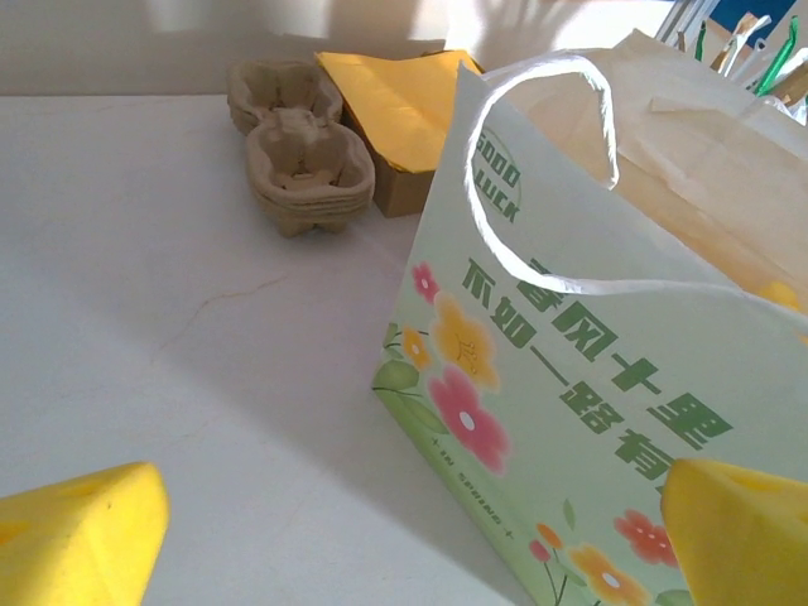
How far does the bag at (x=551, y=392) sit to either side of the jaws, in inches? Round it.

right by 2

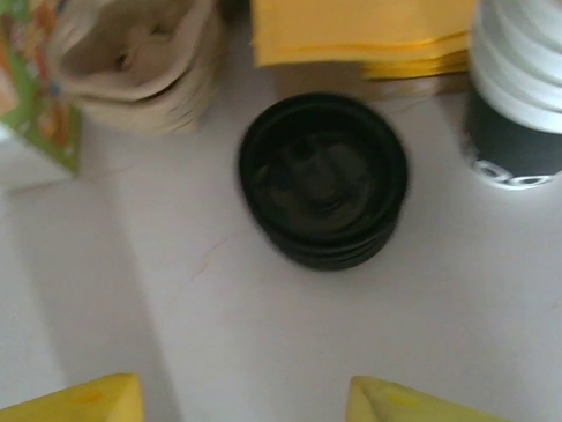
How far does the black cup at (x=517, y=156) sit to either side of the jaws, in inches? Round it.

right by 5

